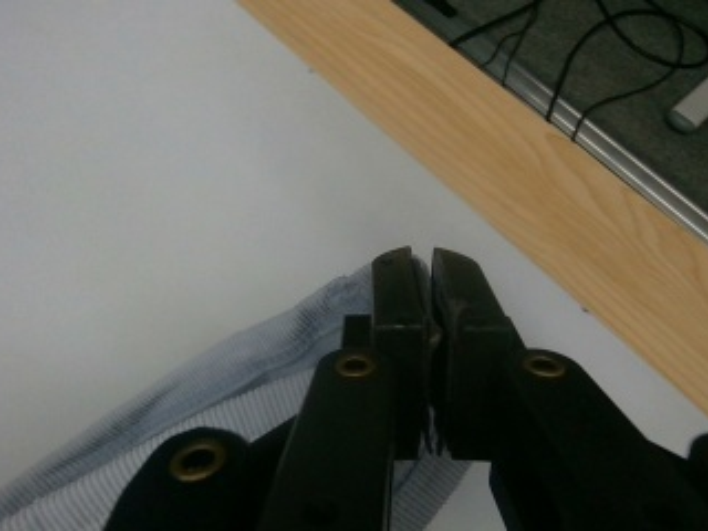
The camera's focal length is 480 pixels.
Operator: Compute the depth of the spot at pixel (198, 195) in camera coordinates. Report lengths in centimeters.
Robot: 24.2 cm
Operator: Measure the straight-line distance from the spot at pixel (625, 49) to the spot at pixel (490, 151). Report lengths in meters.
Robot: 1.244 m
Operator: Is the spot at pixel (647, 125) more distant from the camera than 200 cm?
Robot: no
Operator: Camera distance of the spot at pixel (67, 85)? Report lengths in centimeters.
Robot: 26.6 cm
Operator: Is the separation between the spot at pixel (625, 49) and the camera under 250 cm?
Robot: yes
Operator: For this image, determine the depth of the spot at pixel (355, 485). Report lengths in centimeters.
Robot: 5.2 cm
